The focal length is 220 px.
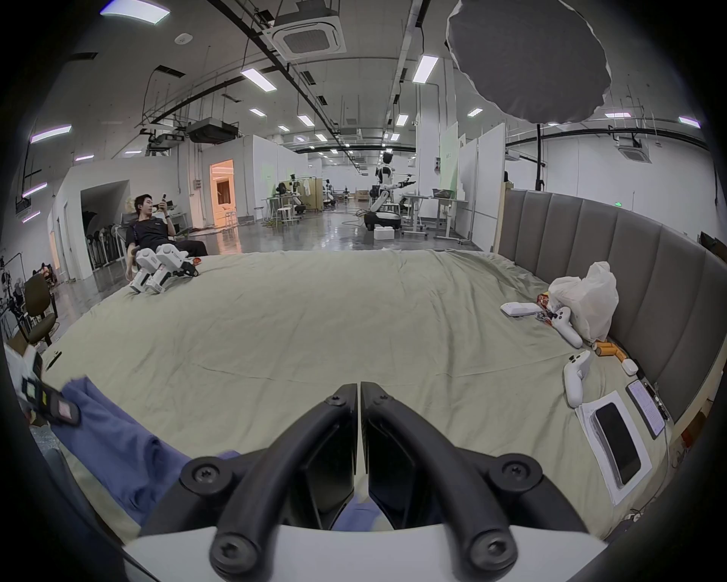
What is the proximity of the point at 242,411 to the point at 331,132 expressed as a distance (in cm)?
818.5

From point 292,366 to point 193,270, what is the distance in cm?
76.7

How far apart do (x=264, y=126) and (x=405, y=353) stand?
8.471 m

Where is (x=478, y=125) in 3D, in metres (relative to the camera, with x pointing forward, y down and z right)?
(4.931, -5.382, 3.717)

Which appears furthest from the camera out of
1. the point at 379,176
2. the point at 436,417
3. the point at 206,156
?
the point at 206,156

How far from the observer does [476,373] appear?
0.322 meters

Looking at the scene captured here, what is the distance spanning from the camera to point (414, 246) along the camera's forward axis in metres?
3.099

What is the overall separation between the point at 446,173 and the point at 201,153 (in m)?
7.671

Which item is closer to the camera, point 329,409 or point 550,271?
point 329,409

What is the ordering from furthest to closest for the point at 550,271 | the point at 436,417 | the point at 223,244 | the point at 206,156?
the point at 206,156 > the point at 223,244 > the point at 550,271 > the point at 436,417

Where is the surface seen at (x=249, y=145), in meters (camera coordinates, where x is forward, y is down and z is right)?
(5.131, -4.603, -3.592)

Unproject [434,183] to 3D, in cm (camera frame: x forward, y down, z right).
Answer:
(497.1, -281.5, 184.9)

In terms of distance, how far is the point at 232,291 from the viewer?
24.00 inches

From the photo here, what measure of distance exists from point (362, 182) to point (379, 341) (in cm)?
688.8

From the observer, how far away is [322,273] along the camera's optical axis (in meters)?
0.741

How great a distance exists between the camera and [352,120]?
593.3cm

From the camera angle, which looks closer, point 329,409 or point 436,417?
point 329,409

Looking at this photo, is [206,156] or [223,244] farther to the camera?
[206,156]

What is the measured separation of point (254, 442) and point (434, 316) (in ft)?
1.420

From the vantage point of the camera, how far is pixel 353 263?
0.840 meters

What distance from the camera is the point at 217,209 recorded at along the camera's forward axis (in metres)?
5.894

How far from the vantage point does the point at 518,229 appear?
78.7cm

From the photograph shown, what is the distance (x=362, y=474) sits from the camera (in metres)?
0.189
